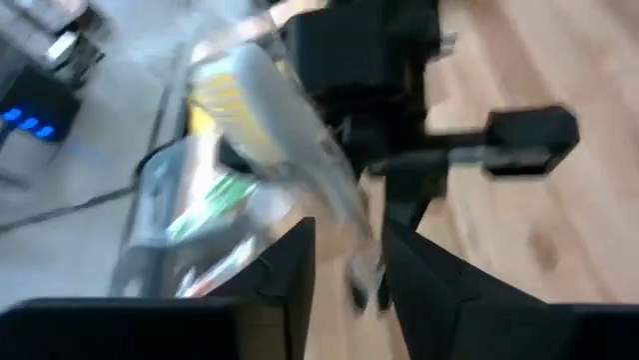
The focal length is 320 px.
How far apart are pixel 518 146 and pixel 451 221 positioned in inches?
7.64

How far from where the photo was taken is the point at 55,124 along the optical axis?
292.7cm

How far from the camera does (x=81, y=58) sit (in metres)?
3.58

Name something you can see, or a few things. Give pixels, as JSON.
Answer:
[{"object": "clear wrapper", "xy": [357, 255]}]

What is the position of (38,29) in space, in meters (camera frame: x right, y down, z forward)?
(-3.342, -1.808, 3.778)

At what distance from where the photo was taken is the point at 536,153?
0.523 feet

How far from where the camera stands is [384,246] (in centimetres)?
10.1

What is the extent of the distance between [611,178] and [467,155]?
0.23m

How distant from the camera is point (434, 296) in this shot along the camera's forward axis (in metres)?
0.07

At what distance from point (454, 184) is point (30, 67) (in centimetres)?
384.2

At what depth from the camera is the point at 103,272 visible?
1.87 metres

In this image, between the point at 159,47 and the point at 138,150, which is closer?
the point at 138,150

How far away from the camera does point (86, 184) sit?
242.0cm

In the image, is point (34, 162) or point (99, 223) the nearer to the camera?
point (99, 223)

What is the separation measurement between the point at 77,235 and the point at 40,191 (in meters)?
0.93

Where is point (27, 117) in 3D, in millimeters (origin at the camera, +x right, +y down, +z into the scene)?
(-2541, -565, 2761)

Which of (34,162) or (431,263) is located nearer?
(431,263)

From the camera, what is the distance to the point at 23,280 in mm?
2171
